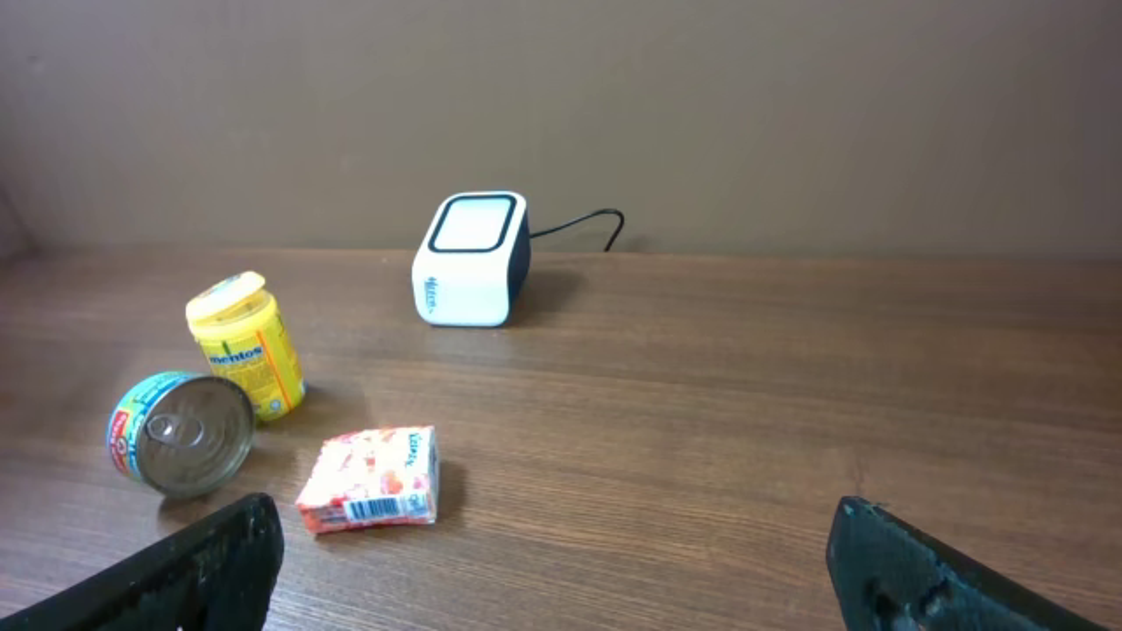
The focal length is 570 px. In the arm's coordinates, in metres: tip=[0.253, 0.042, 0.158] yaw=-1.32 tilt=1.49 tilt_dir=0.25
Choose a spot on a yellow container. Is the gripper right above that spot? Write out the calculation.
Yellow container: at (235, 323)
Spot straight below the gripper: below the picture
Offset right in the picture ≈ -0.226 m
Offset up in the picture ≈ 0.263 m
Picture right, in the arm's axes = (cos(yaw), sin(yaw)) = (cos(-1.32), sin(-1.32)) = (0.248, -0.969)
Picture up, in the arm's axes = (-sin(yaw), cos(yaw)) = (0.969, 0.248)
Move = offset right * picture right + offset up * picture up = -0.226 * (0.248, -0.969) + 0.263 * (0.969, 0.248) = (0.199, 0.284) m
New position = tip + move = (0.253, 0.042) + (0.199, 0.284) = (0.452, 0.326) m
Distance to move = sqrt(0.199^2 + 0.284^2) = 0.347 m
Lined up (within 0.02 m)? 0.347 >= 0.02, so no
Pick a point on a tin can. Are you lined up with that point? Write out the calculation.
Tin can: at (181, 419)
Spot straight below the gripper: below the picture
Offset right in the picture ≈ -0.236 m
Offset up in the picture ≈ 0.197 m
Picture right, in the arm's axes = (cos(yaw), sin(yaw)) = (cos(-1.32), sin(-1.32)) = (0.248, -0.969)
Picture up, in the arm's axes = (-sin(yaw), cos(yaw)) = (0.969, 0.248)
Move = offset right * picture right + offset up * picture up = -0.236 * (0.248, -0.969) + 0.197 * (0.969, 0.248) = (0.132, 0.278) m
New position = tip + move = (0.253, 0.042) + (0.132, 0.278) = (0.385, 0.320) m
Distance to move = sqrt(0.132^2 + 0.278^2) = 0.308 m
Lined up (within 0.02 m)? 0.308 >= 0.02, so no
